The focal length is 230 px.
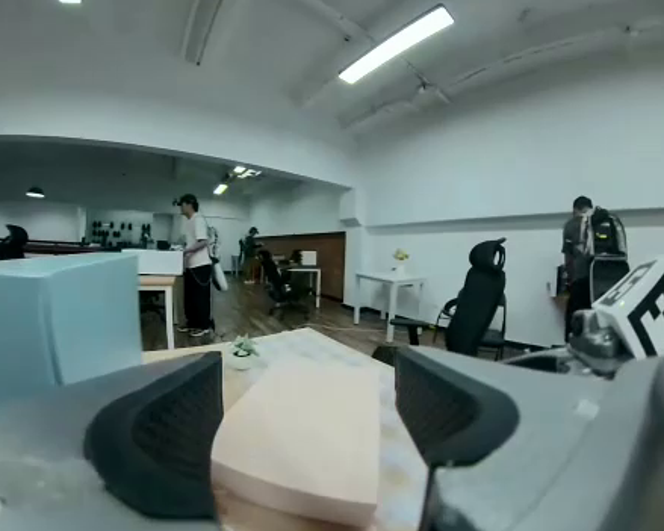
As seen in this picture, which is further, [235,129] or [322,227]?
[322,227]

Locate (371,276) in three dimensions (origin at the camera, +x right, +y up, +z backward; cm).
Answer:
(49.8, -13.8, -290.8)

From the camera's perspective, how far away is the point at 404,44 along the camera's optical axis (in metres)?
1.351

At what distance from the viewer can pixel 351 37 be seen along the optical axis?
1.729 meters

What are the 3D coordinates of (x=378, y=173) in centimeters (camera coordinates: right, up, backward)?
(75.6, 142.5, -337.7)

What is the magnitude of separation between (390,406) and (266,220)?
588.8 cm

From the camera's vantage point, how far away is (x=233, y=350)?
22.27 inches

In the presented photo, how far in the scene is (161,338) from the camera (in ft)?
6.955

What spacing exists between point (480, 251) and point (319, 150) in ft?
9.121

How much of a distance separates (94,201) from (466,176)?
7.189m

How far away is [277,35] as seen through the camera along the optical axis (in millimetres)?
1692

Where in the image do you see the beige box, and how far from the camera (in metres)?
(306,440), 0.286 metres

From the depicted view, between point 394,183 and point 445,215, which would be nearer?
point 445,215

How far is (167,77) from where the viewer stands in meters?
1.687

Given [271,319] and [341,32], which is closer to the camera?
[341,32]

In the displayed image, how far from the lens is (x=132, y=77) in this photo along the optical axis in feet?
4.726

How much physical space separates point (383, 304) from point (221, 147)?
3.208m

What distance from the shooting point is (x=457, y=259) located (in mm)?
2694

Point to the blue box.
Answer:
[43, 324]
